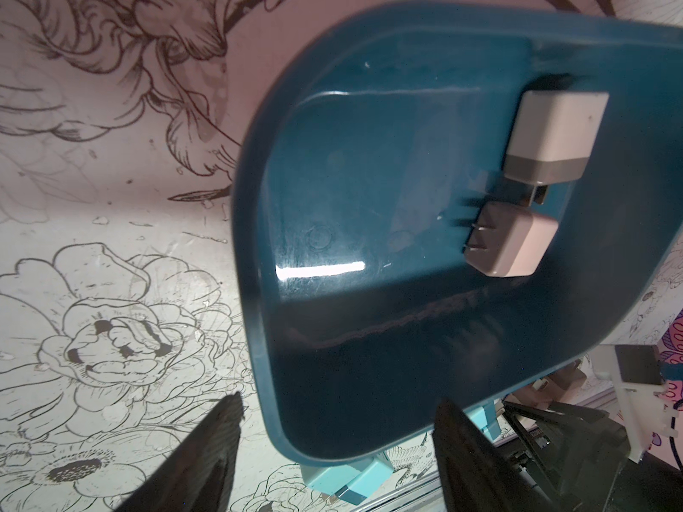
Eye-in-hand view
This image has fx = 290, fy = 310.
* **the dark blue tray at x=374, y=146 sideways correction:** Right by 1.6 cm
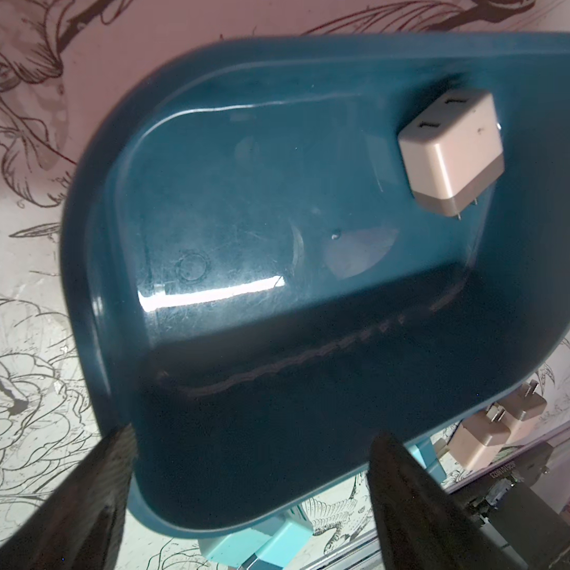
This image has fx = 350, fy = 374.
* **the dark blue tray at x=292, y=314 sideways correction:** Right by 2.1 cm
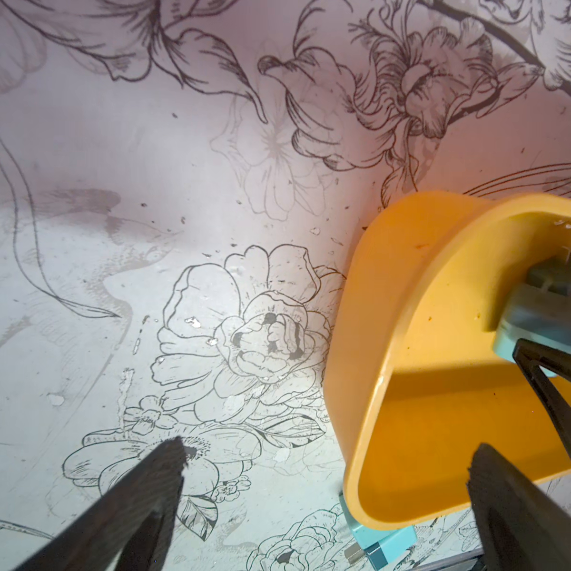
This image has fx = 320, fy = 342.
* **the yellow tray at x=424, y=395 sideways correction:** Right by 6.9 cm
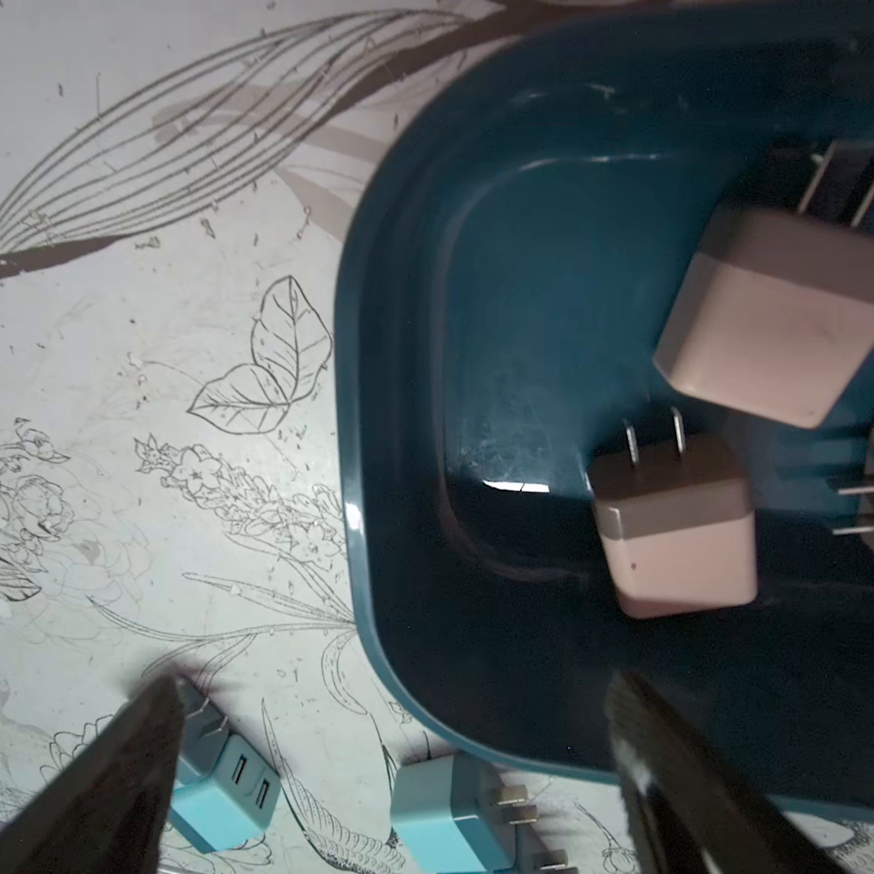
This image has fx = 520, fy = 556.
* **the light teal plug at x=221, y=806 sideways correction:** Left by 8.4 cm
